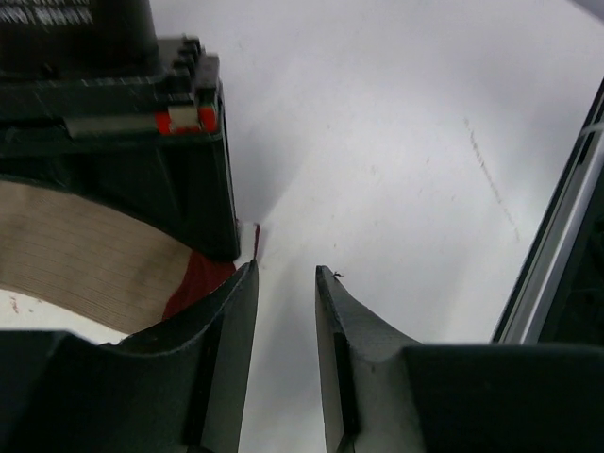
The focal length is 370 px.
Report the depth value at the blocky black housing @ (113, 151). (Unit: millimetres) The camera is 129 millimeters from the blocky black housing @ (113, 151).
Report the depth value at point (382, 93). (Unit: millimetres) The camera is 274 millimeters from point (382, 93).
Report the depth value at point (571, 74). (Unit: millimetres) The camera is 324 millimeters from point (571, 74).
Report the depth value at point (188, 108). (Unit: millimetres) The camera is 119 millimeters from point (188, 108).
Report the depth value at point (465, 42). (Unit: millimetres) The camera is 311 millimeters from point (465, 42).
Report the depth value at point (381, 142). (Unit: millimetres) The camera is 259 millimeters from point (381, 142).
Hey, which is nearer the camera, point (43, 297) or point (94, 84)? The closer one is point (94, 84).
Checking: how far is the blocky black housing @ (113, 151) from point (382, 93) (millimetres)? My estimate is 206 millimeters.
